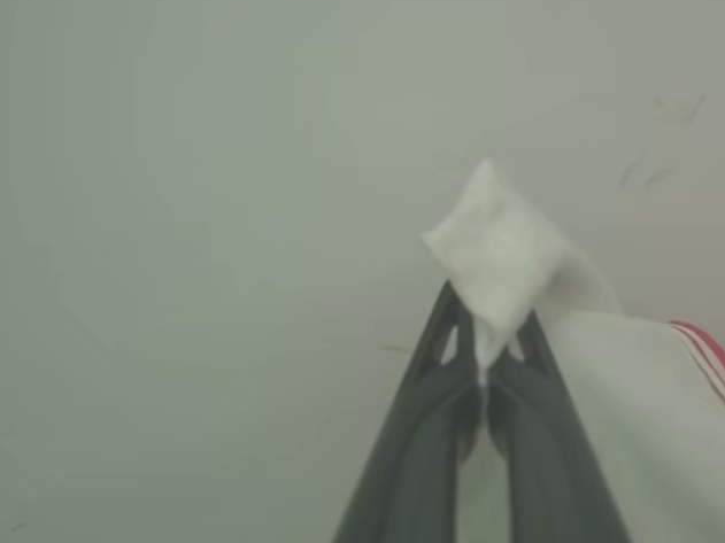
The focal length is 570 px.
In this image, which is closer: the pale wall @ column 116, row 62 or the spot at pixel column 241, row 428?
the pale wall @ column 116, row 62
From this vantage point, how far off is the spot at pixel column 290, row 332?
~29.0 cm
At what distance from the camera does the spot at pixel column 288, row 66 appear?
~23.9 cm
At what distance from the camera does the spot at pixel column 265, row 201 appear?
~26.5 cm
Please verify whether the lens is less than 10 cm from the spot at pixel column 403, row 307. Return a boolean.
false
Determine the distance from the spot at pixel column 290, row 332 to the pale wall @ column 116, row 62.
~13.8 cm
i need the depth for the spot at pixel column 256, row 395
~30.9 cm
